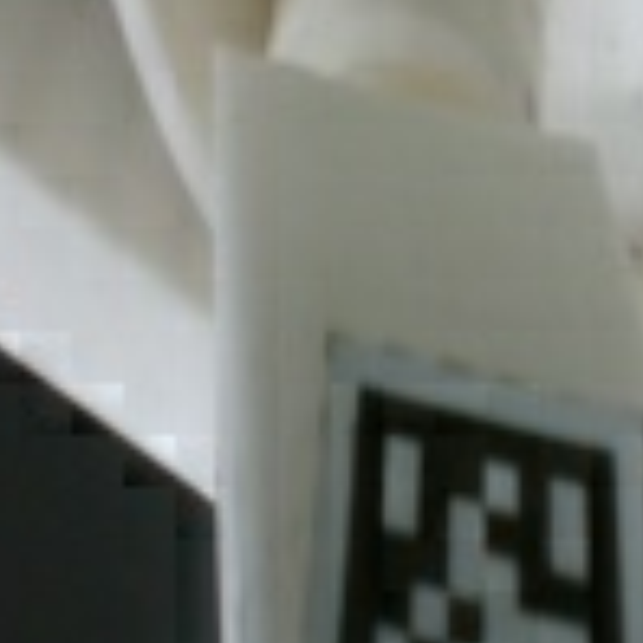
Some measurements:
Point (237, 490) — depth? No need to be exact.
0.08 meters.

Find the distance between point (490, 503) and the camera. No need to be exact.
I'd say 0.08 meters.

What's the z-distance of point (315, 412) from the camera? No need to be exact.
Approximately 0.08 meters.

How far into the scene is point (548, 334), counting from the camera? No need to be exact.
0.08 meters or so.

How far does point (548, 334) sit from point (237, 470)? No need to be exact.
Approximately 0.03 meters.

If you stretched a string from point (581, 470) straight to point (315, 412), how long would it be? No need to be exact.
I'd say 0.02 meters.

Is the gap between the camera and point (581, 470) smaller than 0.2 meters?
Yes.

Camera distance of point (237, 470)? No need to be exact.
Point (237, 470) sits about 0.08 meters away.

